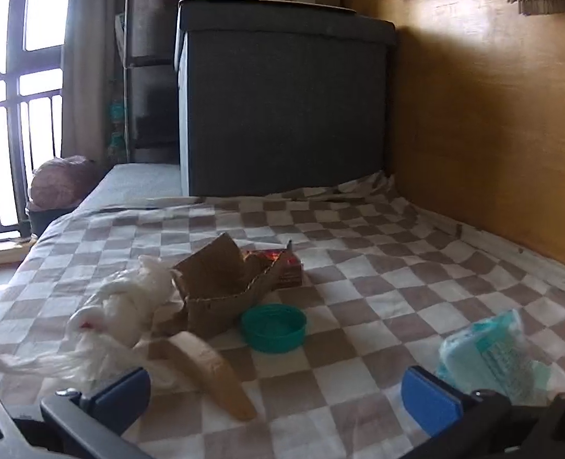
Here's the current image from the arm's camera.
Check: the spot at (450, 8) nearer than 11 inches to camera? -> nope
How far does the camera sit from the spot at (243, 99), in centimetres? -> 59.8 centimetres
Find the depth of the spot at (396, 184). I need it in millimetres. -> 685 millimetres
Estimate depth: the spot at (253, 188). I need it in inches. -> 25.3 inches
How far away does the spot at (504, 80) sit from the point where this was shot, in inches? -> 16.3 inches
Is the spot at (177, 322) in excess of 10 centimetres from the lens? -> yep
